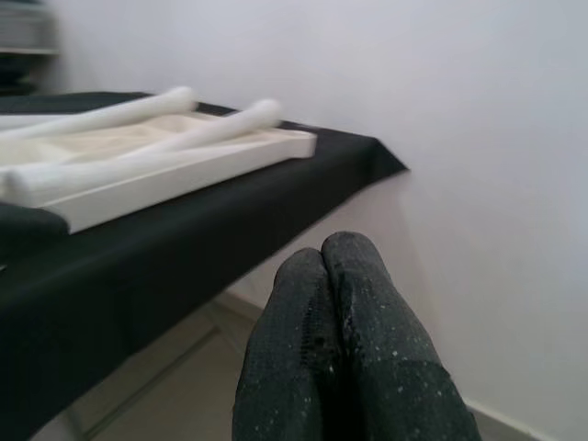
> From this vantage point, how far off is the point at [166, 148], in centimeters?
45.0 centimeters.
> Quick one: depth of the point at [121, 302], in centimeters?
31.4 centimeters.
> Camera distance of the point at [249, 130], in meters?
0.581 meters.
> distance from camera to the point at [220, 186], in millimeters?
459 millimeters.
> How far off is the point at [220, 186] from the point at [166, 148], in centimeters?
7.9 centimeters.
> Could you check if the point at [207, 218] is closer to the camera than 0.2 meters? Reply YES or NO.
NO.
